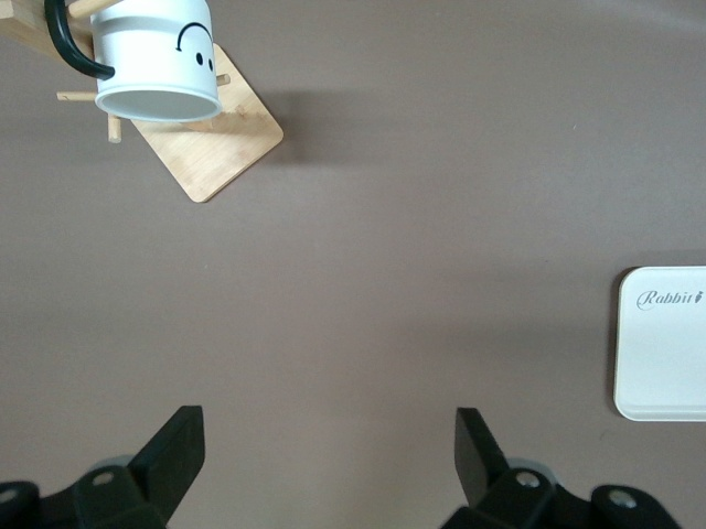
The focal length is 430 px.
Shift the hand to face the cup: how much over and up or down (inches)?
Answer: left by 5.4 inches and up by 7.7 inches
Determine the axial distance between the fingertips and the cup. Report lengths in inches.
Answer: about 6.3 inches
